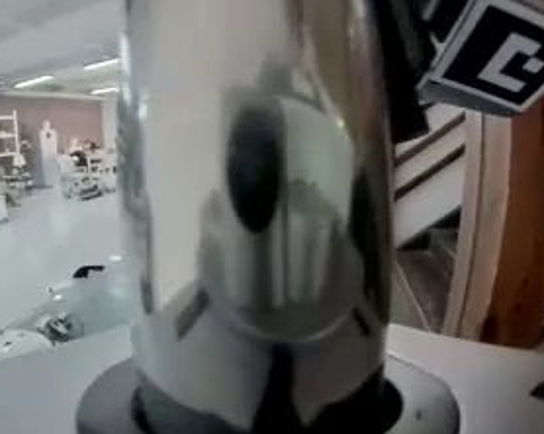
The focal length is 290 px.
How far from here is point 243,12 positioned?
5.2 centimetres

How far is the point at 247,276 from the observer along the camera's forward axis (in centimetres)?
6.2

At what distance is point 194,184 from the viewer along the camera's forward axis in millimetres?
59

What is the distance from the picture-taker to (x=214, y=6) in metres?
0.052

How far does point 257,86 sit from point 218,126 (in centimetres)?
1.1

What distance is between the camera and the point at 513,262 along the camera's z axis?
0.453 metres

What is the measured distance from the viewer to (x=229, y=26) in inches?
2.09

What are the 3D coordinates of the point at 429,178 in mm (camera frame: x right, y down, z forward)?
(1103, -237, 1934)

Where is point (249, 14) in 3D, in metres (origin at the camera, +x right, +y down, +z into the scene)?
(-0.004, -0.042, 0.053)

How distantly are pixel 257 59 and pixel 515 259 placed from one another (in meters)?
0.596

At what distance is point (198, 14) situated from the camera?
5.3 centimetres

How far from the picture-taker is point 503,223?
0.442 meters

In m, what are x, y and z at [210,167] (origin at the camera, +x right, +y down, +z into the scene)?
(-0.012, -0.010, 0.058)

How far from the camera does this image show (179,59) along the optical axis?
55 millimetres

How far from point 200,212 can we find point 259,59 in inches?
1.34
